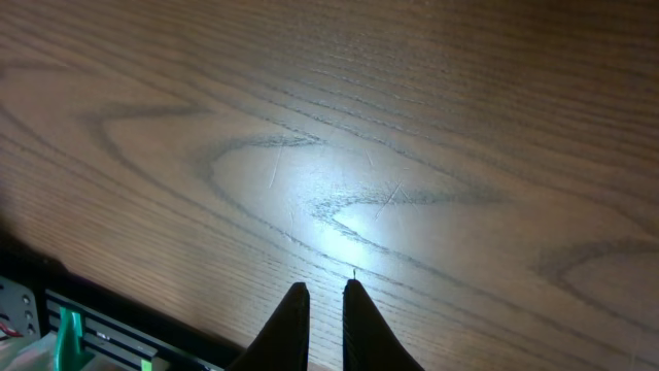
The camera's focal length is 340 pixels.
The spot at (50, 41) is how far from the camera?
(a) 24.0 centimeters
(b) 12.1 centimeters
(a)
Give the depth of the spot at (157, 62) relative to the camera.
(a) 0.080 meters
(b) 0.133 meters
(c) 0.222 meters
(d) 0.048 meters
(c)
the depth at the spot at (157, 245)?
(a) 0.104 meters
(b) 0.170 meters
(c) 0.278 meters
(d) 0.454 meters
(c)
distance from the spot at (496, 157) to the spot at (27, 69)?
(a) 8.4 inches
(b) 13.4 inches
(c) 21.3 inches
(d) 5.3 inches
(b)
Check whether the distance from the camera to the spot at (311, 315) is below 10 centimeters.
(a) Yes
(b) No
(b)
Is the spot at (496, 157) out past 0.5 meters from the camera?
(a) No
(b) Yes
(a)
